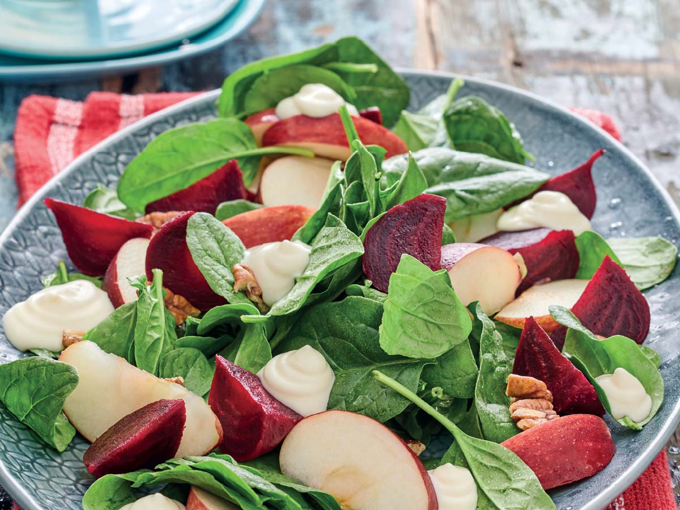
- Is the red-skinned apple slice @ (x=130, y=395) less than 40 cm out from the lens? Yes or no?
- no
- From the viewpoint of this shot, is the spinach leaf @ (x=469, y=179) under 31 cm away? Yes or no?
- no
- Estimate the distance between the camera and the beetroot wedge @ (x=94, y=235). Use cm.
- 57.8 cm
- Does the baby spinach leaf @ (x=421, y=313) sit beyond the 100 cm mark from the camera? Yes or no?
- no
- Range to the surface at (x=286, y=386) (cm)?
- 49.0 cm
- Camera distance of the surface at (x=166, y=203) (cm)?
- 61.3 cm
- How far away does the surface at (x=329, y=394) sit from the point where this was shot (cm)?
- 49.8 cm
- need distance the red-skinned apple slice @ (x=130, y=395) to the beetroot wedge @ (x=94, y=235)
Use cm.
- 11.4 cm
